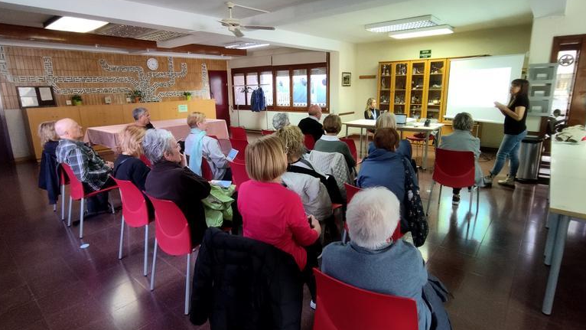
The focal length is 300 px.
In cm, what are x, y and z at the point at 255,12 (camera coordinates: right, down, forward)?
(-61, -247, 483)

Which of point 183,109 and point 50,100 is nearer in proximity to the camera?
point 50,100

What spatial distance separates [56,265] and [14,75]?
6.28m

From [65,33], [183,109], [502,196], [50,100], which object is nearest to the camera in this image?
[502,196]

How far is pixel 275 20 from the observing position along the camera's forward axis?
4884 mm

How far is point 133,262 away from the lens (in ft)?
8.69

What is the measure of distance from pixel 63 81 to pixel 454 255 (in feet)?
28.6

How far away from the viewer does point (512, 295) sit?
211 cm

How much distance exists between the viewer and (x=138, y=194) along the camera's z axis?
7.27 feet

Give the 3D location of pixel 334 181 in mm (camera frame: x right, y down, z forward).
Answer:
(336, 133, 2440)

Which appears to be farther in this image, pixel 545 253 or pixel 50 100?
pixel 50 100

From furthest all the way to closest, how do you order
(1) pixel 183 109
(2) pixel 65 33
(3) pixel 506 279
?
(1) pixel 183 109
(2) pixel 65 33
(3) pixel 506 279

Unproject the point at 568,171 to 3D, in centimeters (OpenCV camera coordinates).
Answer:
(215, 5, 238)

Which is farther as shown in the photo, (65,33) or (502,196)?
(65,33)

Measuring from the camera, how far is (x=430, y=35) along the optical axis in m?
6.60

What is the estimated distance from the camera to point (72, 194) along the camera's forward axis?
10.2ft

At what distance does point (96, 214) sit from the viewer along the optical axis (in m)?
3.67

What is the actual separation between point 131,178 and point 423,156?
17.0 ft

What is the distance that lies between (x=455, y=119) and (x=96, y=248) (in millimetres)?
4066

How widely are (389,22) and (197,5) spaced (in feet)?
10.5

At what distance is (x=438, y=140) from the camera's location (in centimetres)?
570

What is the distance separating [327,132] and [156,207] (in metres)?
1.81

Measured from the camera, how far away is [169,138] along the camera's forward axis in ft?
6.63
